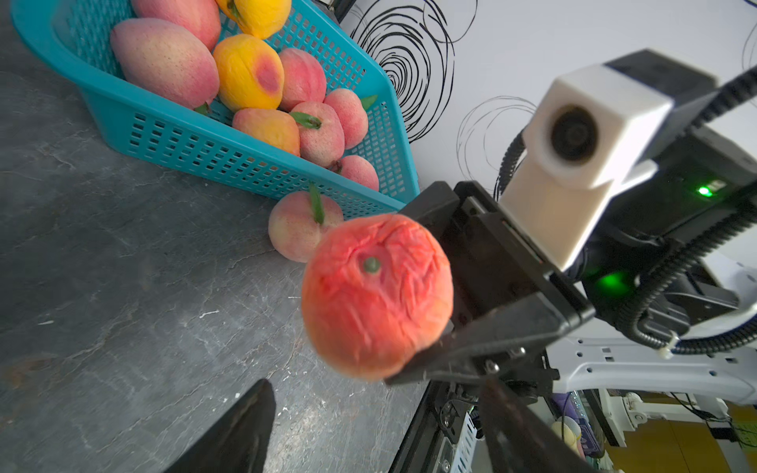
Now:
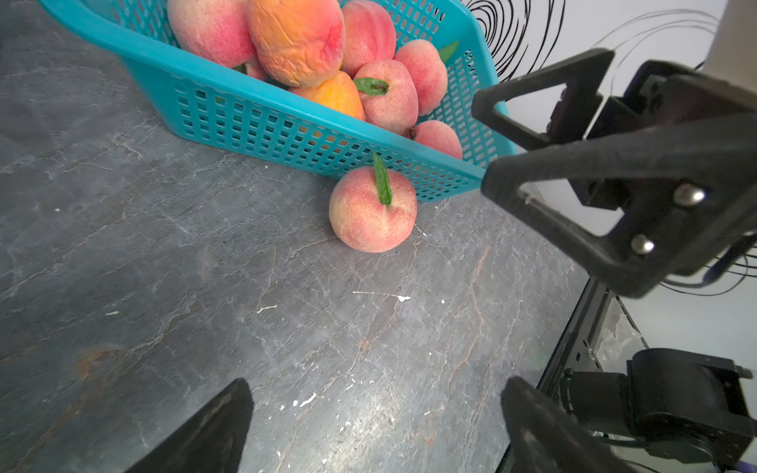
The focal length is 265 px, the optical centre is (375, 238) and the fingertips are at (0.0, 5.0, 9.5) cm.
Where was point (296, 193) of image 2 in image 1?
[235, 210]
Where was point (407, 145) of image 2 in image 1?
[335, 179]
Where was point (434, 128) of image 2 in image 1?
[357, 163]
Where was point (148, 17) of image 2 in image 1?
[96, 43]
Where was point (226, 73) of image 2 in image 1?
[190, 114]
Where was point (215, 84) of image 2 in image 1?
[177, 121]
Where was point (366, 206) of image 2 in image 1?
[303, 224]
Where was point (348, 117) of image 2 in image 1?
[289, 154]
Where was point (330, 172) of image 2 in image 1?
[269, 193]
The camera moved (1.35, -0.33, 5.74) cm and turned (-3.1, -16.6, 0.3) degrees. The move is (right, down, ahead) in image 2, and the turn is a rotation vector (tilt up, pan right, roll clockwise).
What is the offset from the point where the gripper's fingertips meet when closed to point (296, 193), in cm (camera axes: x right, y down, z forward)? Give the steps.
Same point in image 1: (235, 210)
Lens distortion: small
Without the rotation = (235, 210) rotated by (3.1, 16.6, -0.3) degrees = (322, 199)
Shift in x = 322 - 296 = 26 px
Pixels from centre = 322 - 375 = -53 px
Depth = (focal length · move right - pixels from centre · move ahead) / shift = (265 · 1.35 - (-53) · 5.74) / 26 = (357.75 - (-304.22)) / 26 = 661.97 / 26 = 25.5 cm
Right of the camera ≈ -7.6 cm
Down from the camera ≈ -4.1 cm
From the fingertips = (right, down, depth) - fingertips = (-7.6, -4.1, 25.5) - (0.0, 5.0, 9.5) = (-7.6, -9.1, 16.0) cm
Between the fingers? no
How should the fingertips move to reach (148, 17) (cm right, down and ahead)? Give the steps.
Same point in image 1: (96, 43)
Lens distortion: small
Without the rotation = (96, 43) rotated by (3.1, 16.6, -0.3) degrees = (216, 66)
Shift in x = 216 - 148 = 68 px
Pixels from centre = 216 - 375 = -159 px
Depth = (focal length · move right - pixels from centre · move ahead) / shift = (265 · 1.35 - (-159) · 5.74) / 68 = (357.75 - (-912.66)) / 68 = 1270.41 / 68 = 18.7 cm
Right of the camera ≈ -16.1 cm
Down from the camera ≈ -14.7 cm
From the fingertips = (right, down, depth) - fingertips = (-16.1, -14.7, 18.7) - (0.0, 5.0, 9.5) = (-16.1, -19.7, 9.2) cm
Between the fingers? no
